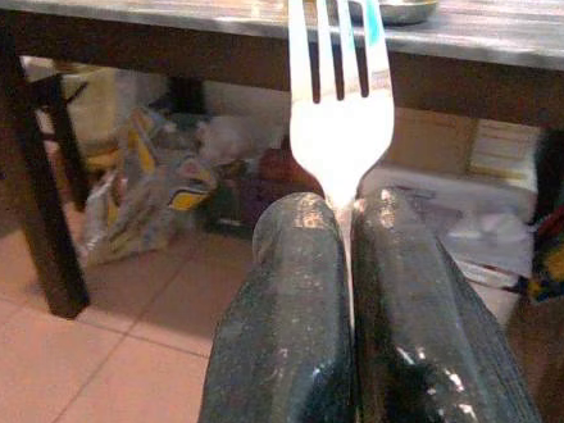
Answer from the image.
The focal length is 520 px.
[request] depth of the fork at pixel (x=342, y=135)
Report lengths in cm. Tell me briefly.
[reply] 11.5 cm from the camera.
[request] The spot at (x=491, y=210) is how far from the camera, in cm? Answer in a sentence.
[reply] That's 106.0 cm.
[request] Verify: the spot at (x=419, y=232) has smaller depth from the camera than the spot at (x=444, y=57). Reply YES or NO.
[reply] YES
